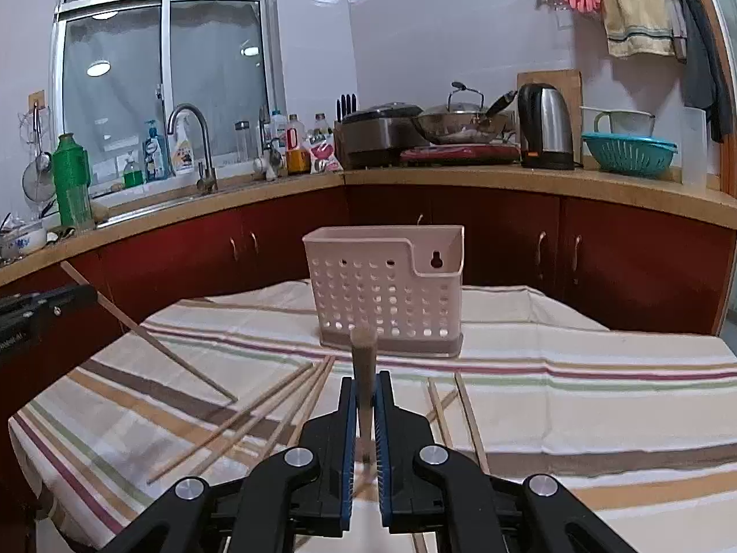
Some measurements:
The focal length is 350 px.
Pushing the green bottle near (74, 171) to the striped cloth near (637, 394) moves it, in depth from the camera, closer
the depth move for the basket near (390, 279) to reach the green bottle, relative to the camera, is farther
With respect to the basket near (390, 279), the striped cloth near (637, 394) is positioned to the right in the frame.
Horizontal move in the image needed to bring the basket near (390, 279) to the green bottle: left.
